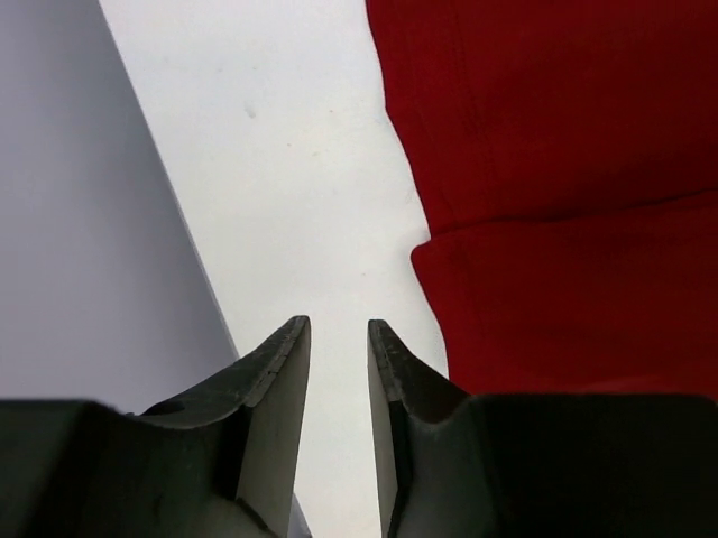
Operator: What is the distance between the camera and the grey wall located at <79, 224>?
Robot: Around 33.2cm.
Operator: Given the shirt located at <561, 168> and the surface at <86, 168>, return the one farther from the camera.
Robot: The surface at <86, 168>.
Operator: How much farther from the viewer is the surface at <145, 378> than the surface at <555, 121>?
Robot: Around 18.1cm.
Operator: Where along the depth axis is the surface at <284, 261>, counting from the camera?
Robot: Around 28.8cm.
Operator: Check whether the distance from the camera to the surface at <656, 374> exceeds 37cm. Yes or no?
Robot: No.
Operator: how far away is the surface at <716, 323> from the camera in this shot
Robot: Around 17.6cm.
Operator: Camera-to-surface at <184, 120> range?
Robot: Around 29.3cm.
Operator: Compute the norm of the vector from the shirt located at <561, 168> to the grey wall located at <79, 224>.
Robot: Around 33.3cm.
